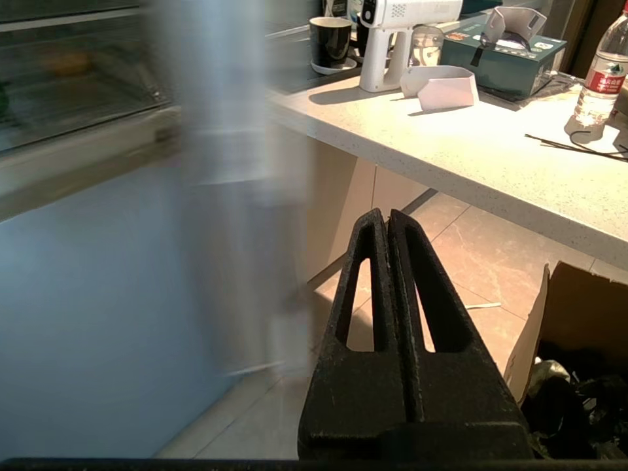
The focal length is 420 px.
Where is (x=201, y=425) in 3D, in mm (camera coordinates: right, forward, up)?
(-289, 1122, -493)

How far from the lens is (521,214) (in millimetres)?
540

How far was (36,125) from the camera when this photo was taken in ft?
2.148

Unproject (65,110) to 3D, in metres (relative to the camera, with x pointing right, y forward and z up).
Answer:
(-0.376, 0.673, 0.190)

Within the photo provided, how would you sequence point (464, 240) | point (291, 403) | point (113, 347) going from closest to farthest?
point (113, 347) → point (291, 403) → point (464, 240)

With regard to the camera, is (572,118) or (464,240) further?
(464,240)

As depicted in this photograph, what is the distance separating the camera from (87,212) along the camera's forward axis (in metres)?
0.668

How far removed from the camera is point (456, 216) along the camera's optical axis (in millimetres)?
1805

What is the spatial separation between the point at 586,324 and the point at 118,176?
1.130 metres

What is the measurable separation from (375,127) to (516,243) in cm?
121.7

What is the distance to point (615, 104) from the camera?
0.709m

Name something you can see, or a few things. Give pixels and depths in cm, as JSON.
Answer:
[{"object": "drawer", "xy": [48, 118], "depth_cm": 66.3}]

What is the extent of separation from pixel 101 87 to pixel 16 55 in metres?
0.114

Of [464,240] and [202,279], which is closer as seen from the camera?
[202,279]

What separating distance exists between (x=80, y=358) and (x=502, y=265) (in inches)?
54.03

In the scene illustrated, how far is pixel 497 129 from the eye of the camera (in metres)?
0.694

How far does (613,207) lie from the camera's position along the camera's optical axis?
1.712ft

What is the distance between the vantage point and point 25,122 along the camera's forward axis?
645 mm
